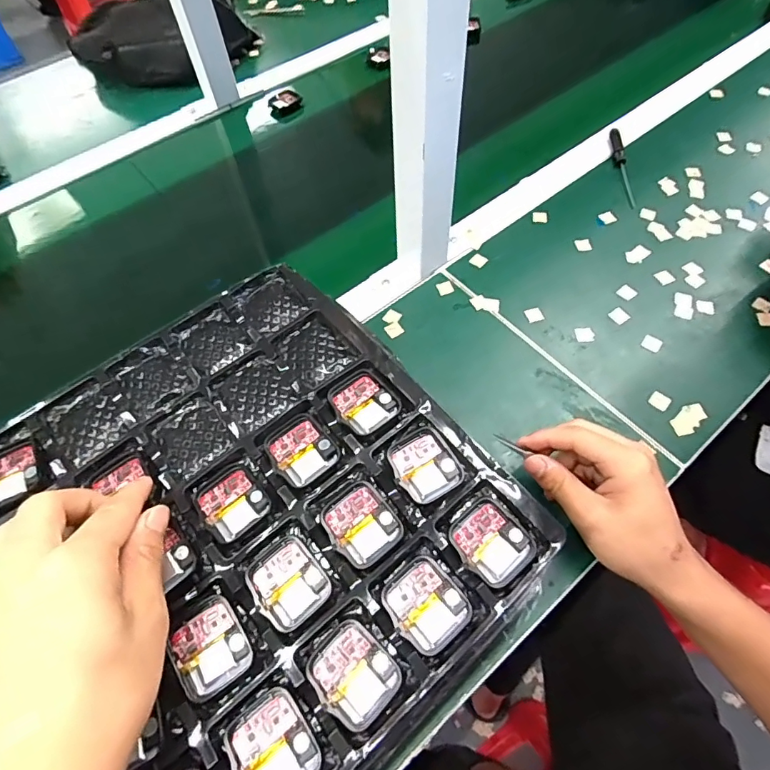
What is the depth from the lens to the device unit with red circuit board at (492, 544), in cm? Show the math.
Edge pixels: (463, 517), (520, 572)
Physical span parallel to the image plane ~ 4.5 cm
Span in the image = sqrt((520 - 463)**2 + (572 - 517)**2) = 79 px
Focal length ~ 480 px
Distance = focal length * physical span / span in the image = 480 * 4.5 / 79 = 27.3 cm
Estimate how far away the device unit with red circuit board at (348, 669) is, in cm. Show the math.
Edge pixels: (320, 648), (386, 708)
Physical span parallel to the image plane ~ 4.5 cm
Span in the image = sqrt((386 - 320)**2 + (708 - 648)**2) = 89 px
Distance = focal length * physical span / span in the image = 480 * 4.5 / 89 = 24.3 cm
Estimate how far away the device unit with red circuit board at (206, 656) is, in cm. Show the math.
Edge pixels: (176, 672), (243, 628)
Physical span parallel to the image plane ~ 4.2 cm
Span in the image = sqrt((243 - 176)**2 + (672 - 628)**2) = 80 px
Distance = focal length * physical span / span in the image = 480 * 4.2 / 80 = 25.2 cm
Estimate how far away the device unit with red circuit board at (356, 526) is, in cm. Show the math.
Edge pixels: (340, 498), (384, 556)
Physical span parallel to the image plane ~ 4.2 cm
Span in the image = sqrt((384 - 340)**2 + (556 - 498)**2) = 73 px
Distance = focal length * physical span / span in the image = 480 * 4.2 / 73 = 27.6 cm
